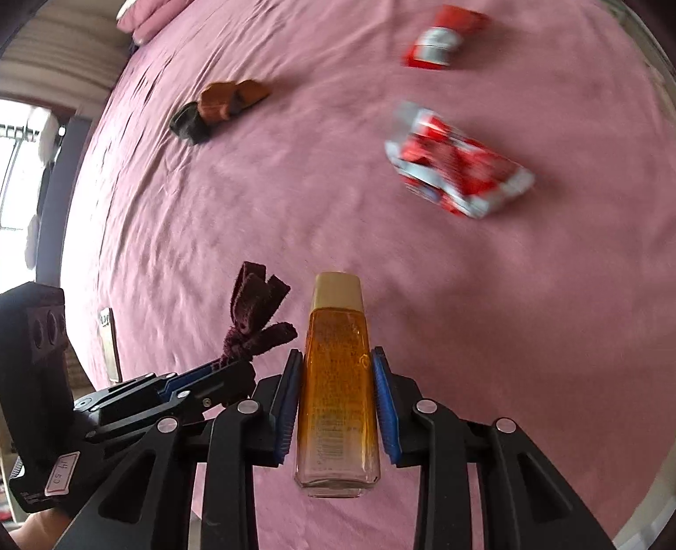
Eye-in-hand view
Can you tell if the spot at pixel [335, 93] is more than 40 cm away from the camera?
No
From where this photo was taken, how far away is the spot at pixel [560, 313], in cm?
13.0 cm
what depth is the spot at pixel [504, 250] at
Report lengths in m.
0.150 m
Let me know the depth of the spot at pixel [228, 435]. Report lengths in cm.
6.1 cm
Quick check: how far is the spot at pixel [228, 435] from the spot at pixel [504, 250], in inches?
6.9 in
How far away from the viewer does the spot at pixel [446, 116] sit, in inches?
6.6 in
